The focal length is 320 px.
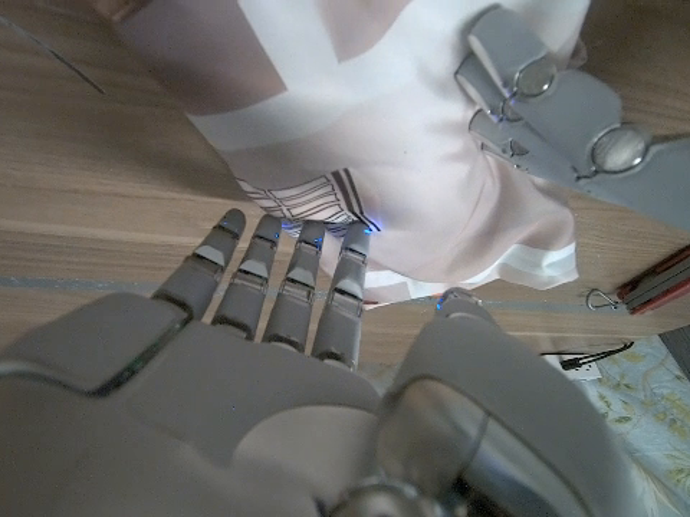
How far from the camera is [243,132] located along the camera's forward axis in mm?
126

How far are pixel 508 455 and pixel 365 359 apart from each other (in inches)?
21.51

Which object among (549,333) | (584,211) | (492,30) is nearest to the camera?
(492,30)

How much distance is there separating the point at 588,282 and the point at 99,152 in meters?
0.485

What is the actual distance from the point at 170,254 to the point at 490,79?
234mm

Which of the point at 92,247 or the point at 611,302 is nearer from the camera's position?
the point at 92,247

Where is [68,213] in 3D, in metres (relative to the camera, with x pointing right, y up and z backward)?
(-0.181, 0.027, -0.190)

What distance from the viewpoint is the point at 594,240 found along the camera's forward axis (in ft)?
1.058

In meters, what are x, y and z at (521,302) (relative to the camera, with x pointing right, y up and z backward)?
(0.220, -0.052, -0.433)

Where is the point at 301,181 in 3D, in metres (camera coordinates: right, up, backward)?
(-0.020, 0.031, -0.139)

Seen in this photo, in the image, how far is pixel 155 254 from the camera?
9.41 inches

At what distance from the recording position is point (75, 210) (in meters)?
0.189

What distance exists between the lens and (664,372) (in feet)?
2.539

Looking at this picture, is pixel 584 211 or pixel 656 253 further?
pixel 656 253

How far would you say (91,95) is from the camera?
136mm

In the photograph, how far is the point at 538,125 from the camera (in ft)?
0.328

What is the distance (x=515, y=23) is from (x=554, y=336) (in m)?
0.615

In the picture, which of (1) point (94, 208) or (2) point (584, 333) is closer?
(1) point (94, 208)

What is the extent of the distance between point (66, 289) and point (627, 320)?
0.762m

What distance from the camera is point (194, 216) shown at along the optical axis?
211 millimetres

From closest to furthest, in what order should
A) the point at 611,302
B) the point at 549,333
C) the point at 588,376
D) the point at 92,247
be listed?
the point at 92,247 < the point at 611,302 < the point at 549,333 < the point at 588,376

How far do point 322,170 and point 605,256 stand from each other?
0.345 m

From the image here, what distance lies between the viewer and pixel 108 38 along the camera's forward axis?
12.1 cm
